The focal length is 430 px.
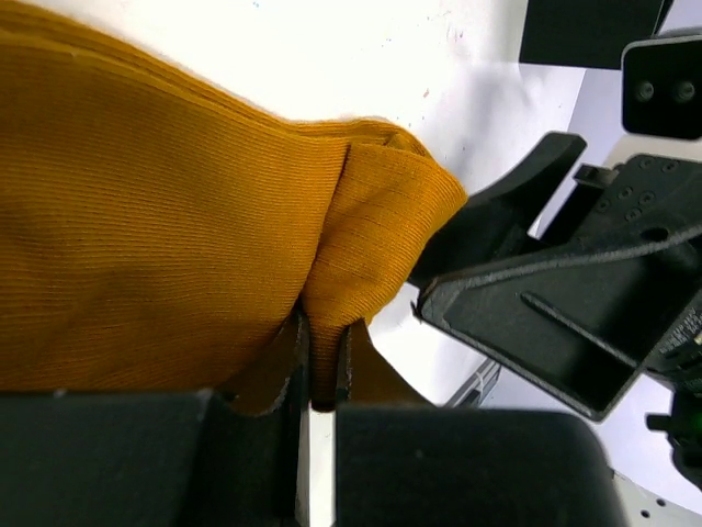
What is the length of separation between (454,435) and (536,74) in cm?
40.0

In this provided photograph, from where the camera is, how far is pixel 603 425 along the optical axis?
0.65 m

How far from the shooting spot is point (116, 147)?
84 millimetres

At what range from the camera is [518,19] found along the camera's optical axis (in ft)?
0.91

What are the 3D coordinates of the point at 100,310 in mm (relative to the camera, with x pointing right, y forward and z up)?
(-54, 93, -10)

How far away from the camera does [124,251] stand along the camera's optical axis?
0.299 feet

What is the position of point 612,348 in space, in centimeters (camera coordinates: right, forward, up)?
(9.1, 14.7, -2.8)

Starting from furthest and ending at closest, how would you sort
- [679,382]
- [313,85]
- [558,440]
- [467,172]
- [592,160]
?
[592,160] > [467,172] > [679,382] > [313,85] > [558,440]

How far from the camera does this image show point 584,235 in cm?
18.7

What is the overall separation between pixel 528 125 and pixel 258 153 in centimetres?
34.6

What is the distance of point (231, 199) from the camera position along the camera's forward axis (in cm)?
11.2

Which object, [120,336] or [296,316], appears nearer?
[120,336]

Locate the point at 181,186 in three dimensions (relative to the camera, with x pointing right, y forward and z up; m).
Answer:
(-0.039, 0.099, 0.019)

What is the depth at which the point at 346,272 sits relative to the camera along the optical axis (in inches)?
5.45

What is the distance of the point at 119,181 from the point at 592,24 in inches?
12.01

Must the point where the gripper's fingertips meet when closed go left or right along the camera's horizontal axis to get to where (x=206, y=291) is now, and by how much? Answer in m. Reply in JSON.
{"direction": "left", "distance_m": 0.032}

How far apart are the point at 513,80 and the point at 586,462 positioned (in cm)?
33.2

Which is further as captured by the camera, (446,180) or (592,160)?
(592,160)

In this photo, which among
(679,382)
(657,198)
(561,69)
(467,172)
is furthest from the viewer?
(561,69)

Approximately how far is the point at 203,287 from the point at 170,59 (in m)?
0.05

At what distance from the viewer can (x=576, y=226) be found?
21.1 cm

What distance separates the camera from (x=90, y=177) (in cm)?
8.2

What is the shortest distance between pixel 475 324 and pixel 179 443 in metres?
0.12

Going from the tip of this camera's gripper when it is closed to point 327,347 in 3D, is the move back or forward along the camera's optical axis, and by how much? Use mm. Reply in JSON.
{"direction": "back", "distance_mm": 27}

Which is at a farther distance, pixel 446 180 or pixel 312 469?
pixel 446 180

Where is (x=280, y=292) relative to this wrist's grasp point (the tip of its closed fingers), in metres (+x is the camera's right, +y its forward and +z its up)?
(-0.016, -0.015, 0.009)

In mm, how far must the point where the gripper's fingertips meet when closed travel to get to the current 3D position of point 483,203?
93
